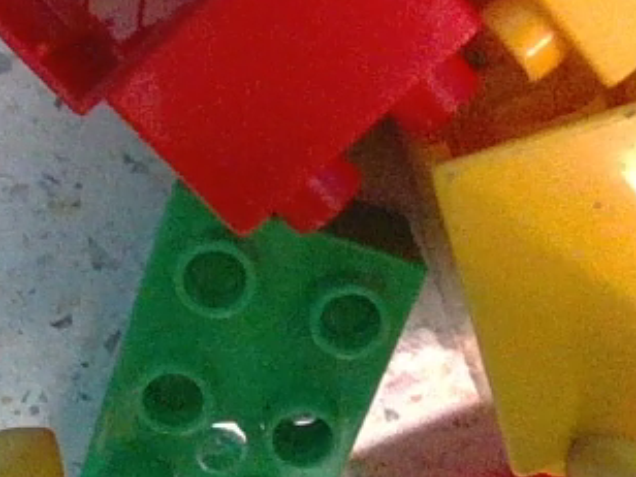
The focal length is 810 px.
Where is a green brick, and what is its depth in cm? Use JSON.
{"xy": [259, 339], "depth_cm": 10.1}
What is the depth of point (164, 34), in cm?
7.6
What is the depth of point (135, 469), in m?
0.10
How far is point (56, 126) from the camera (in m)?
0.11
